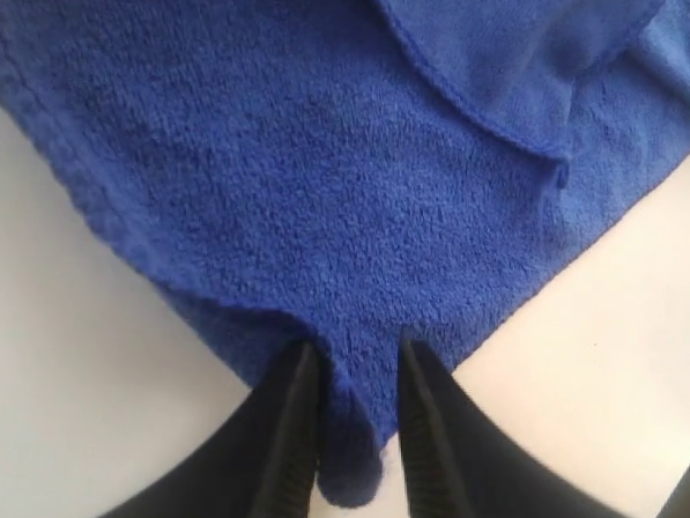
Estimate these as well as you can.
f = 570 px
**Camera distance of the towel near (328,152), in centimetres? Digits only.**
13.9

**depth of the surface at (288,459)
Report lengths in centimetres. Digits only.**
10.8

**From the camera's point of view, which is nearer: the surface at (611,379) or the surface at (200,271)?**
surface at (200,271)

